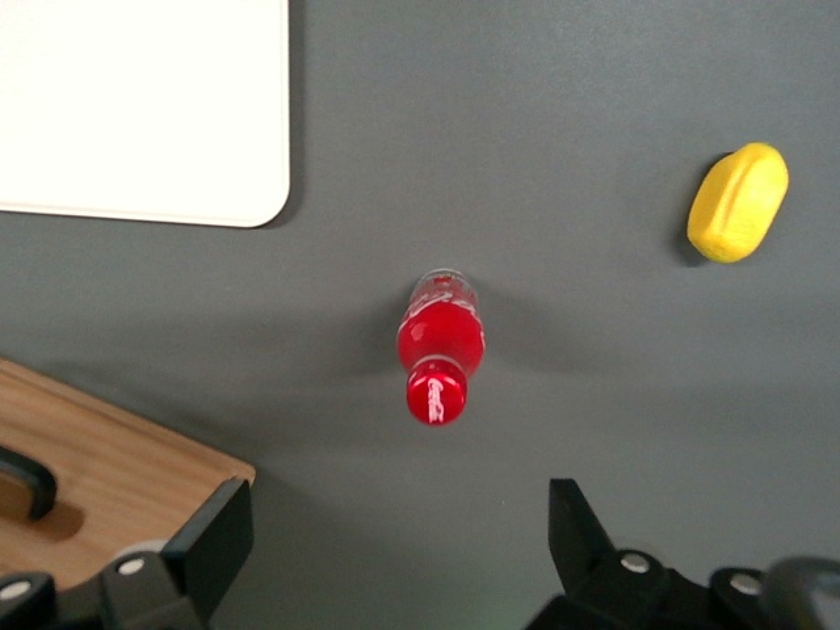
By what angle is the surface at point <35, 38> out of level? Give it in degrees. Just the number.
0

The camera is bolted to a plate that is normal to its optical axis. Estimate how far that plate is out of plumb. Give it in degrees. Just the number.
74

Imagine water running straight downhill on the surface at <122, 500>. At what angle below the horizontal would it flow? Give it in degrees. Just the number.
89

